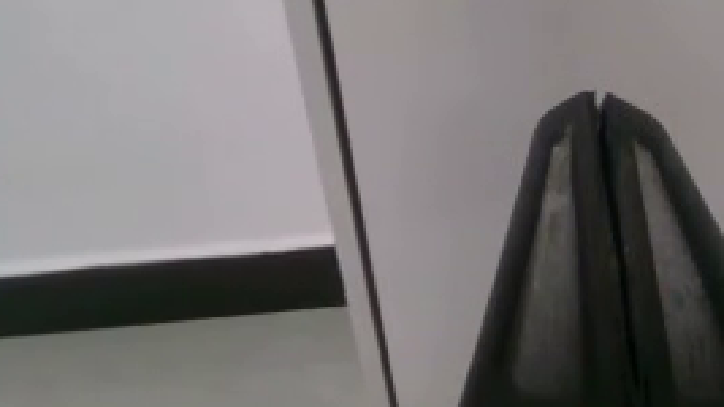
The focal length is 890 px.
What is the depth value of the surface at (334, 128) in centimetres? Around 31 cm
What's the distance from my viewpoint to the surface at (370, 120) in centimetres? Around 31 cm
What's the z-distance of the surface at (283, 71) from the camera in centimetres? Around 63 cm
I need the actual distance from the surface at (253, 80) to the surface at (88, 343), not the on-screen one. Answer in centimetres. Around 31 cm
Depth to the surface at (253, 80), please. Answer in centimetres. Around 64 cm
